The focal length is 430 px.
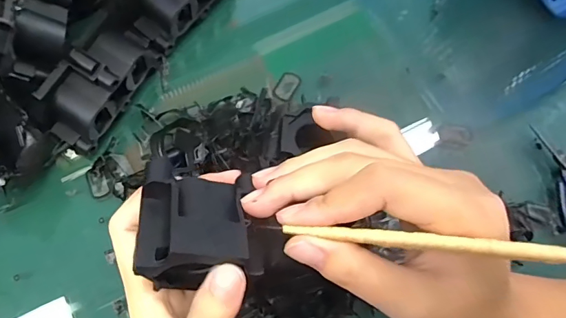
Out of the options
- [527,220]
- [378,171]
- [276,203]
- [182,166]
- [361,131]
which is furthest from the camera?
[527,220]

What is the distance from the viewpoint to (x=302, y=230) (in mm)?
172

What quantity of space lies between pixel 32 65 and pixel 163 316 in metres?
0.205

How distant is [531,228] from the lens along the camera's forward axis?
344 millimetres

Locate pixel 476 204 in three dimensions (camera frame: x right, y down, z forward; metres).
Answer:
(0.068, 0.017, 0.166)

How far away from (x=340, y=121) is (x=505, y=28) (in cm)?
31.0

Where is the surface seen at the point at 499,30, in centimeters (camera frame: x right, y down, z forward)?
(20.0, -11.8, 45.6)

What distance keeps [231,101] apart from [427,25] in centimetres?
27.7

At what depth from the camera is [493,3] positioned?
0.448 meters

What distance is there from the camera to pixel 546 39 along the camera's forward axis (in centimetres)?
43.5

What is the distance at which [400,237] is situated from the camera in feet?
0.528

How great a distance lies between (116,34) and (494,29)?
352mm

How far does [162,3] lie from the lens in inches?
12.73

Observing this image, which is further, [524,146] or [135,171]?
[524,146]

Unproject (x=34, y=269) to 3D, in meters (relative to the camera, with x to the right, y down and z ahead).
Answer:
(-0.230, 0.102, 0.365)

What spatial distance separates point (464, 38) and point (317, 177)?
362 millimetres

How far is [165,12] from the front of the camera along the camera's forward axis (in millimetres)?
323

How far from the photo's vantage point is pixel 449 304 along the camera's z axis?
16.7 centimetres

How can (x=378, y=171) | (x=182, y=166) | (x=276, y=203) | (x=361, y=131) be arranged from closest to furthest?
(x=378, y=171), (x=276, y=203), (x=361, y=131), (x=182, y=166)

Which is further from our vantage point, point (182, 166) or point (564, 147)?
point (564, 147)

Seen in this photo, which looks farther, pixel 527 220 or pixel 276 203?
pixel 527 220

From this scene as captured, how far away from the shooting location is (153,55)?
0.336 metres

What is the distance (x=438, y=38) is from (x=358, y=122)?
32.1cm
